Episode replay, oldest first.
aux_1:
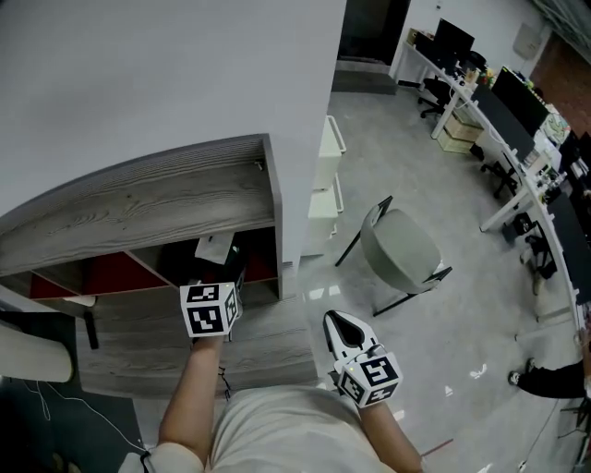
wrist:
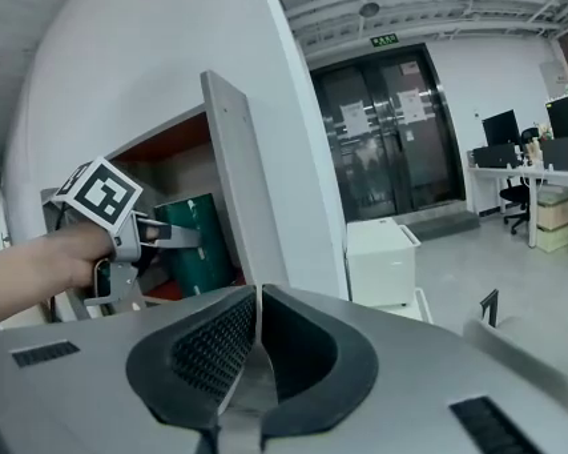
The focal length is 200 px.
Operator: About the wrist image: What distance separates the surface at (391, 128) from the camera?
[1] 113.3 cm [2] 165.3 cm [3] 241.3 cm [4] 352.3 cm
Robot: 3
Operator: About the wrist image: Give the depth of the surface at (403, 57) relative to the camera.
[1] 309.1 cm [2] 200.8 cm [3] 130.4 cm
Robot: 2
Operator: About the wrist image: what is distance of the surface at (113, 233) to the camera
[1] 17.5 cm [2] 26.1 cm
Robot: 1
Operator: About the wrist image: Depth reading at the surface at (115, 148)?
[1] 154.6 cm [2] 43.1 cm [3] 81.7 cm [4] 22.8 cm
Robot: 2
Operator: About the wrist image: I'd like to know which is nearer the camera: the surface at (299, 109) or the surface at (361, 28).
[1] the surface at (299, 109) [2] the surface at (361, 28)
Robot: 1
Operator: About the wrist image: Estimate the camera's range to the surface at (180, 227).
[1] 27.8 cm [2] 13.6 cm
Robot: 1
